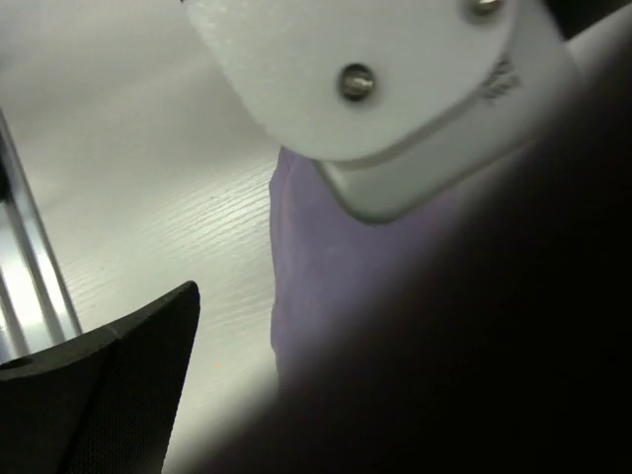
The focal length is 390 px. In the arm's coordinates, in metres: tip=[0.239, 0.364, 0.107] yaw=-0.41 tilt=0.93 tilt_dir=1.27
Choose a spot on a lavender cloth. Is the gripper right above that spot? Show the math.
Lavender cloth: pixel (314, 261)
Where the gripper would land: (331, 279)
Error right in the picture ≈ -0.010 m
Error up in the picture ≈ 0.012 m
Picture right, in the arm's axes = (cos(yaw), sin(yaw)) = (cos(-0.41), sin(-0.41)) = (0.917, -0.399)
Picture up, in the arm's axes = (-sin(yaw), cos(yaw)) = (0.399, 0.917)
Move = error right · picture right + error up · picture up = -0.010 · (0.917, -0.399) + 0.012 · (0.399, 0.917) = (-0.004, 0.015) m
Target = tip + move = (0.239, 0.364) + (-0.004, 0.015) = (0.235, 0.379) m
Distance to move = √((-0.004)² + 0.015²) = 0.016 m
Lined up (within 0.02 m)? 0.016 < 0.02, so yes
